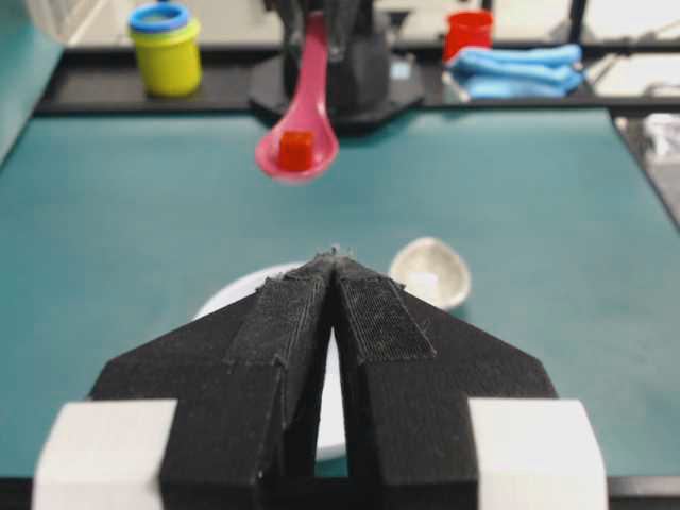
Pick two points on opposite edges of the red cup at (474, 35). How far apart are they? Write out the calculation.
Real span ≈ 5.7 cm
Edge pixels: (447, 35), (491, 35)
Apparent span = 491 - 447 = 44 px
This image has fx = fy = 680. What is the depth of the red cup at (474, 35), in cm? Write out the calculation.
Depth = focal length × real span / apparent span = 680 × 5.7 / 44 = 88.1 cm
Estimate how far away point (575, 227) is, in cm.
61.6
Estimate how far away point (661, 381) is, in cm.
47.3
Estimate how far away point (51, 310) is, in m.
0.530
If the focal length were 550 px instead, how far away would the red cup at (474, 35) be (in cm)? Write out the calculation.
Depth = focal length × real span / apparent span = 550 × 5.7 / 44 = 71.2 cm
